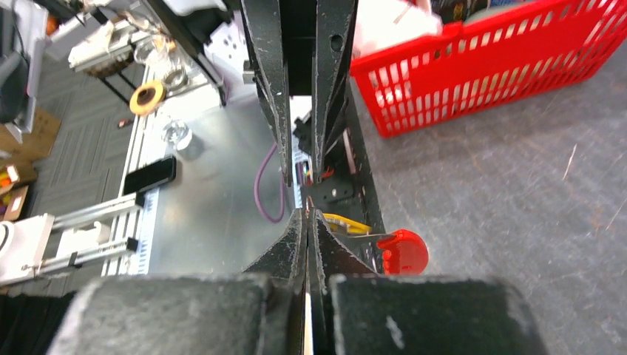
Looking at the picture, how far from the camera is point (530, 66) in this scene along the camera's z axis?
0.491 m

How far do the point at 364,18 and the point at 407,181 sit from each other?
28.7cm

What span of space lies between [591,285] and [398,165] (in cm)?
32.5

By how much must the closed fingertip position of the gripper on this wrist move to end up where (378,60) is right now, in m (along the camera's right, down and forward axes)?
(0.091, -0.176, 0.277)

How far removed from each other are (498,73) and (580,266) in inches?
12.00

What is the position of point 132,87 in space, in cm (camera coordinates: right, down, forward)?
(-103.1, -52.1, 181.7)

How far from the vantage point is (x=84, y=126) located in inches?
97.98

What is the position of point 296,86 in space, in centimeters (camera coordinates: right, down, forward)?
(-1.2, -6.7, 23.1)

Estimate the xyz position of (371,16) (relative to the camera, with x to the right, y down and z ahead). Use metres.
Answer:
(0.094, -0.255, 0.501)

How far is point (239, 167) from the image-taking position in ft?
2.348

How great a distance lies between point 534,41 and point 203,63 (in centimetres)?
64.6

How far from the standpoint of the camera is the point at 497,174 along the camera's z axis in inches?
21.12

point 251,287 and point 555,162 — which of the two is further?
point 555,162

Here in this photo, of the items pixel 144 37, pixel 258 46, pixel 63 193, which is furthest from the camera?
pixel 63 193

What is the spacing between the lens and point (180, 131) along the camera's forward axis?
0.781 m

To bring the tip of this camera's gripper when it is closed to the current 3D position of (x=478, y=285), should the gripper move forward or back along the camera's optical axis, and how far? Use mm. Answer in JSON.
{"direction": "back", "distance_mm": 116}

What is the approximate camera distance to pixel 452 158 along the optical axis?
22.58 inches

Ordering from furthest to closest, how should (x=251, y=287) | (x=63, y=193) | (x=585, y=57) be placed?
(x=63, y=193), (x=585, y=57), (x=251, y=287)

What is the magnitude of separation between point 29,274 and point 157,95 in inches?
21.07

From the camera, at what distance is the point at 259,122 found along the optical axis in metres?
0.761

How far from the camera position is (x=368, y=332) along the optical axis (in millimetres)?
30

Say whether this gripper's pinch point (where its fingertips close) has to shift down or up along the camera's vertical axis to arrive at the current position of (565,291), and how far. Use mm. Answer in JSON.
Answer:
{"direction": "down", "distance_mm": 138}

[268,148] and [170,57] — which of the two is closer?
[268,148]

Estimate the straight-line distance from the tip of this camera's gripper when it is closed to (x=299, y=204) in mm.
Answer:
477

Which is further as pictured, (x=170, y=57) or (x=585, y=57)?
(x=170, y=57)

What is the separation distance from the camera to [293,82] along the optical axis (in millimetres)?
228

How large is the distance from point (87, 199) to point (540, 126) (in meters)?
2.434
